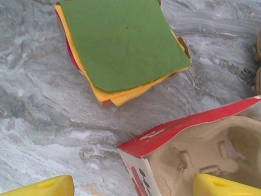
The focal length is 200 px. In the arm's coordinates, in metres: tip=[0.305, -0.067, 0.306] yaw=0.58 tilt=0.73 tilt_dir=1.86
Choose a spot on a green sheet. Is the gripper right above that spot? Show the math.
Green sheet: at (127, 36)
Where the gripper would land: (94, 167)
Error right in the picture ≈ 0.049 m
Error up in the picture ≈ 0.244 m
Picture right, in the arm's axes = (cos(yaw), sin(yaw)) = (cos(0.58), sin(0.58)) = (0.836, 0.548)
Picture up, in the arm's axes = (-sin(yaw), cos(yaw)) = (-0.548, 0.836)
Move = error right × picture right + error up × picture up = 0.049 × (0.836, 0.548) + 0.244 × (-0.548, 0.836) = (-0.093, 0.231) m
New position = tip + move = (0.305, -0.067) + (-0.093, 0.231) = (0.212, 0.164) m
Distance to move = √((-0.093)² + 0.231²) = 0.249 m
Lined up (within 0.02 m)? 0.249 ≥ 0.02, so no
